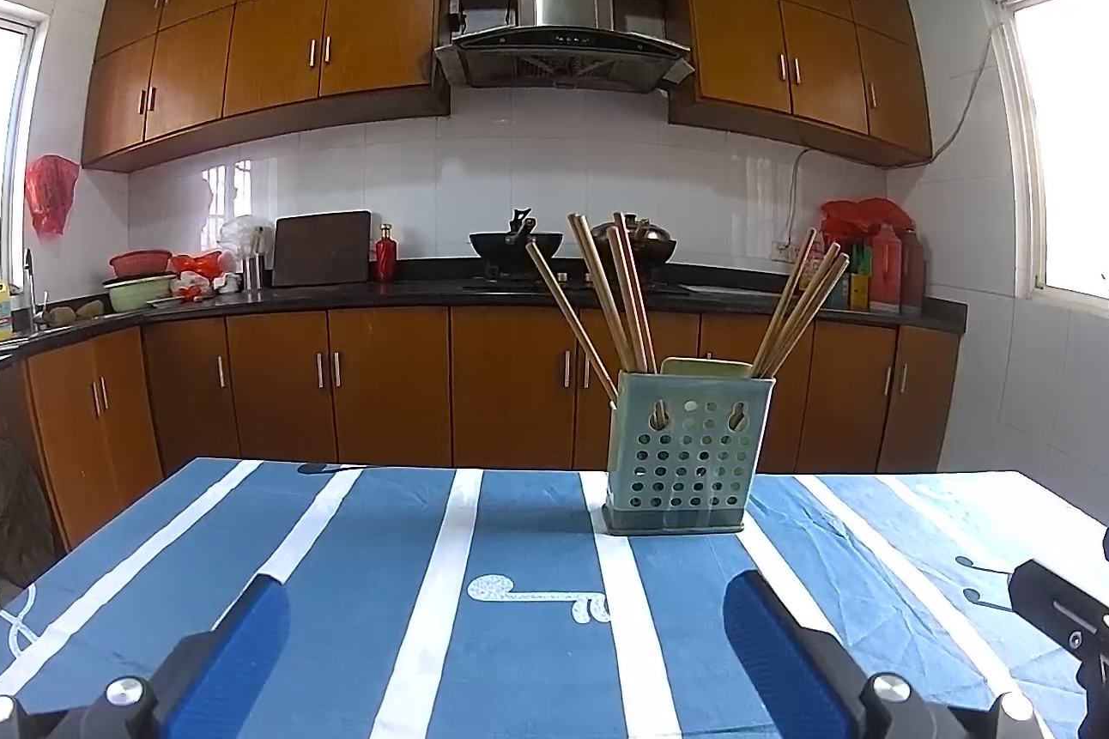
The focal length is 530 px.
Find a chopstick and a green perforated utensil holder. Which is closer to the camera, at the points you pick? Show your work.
Chopstick: at (575, 220), depth ~ 34.1 cm
Green perforated utensil holder: at (684, 426), depth ~ 41.0 cm
Depths: 34.1 < 41.0
Answer: chopstick
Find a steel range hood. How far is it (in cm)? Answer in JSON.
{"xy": [565, 42], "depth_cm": 135.4}
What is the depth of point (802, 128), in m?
1.557
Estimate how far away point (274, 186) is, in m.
1.921
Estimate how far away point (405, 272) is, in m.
2.008
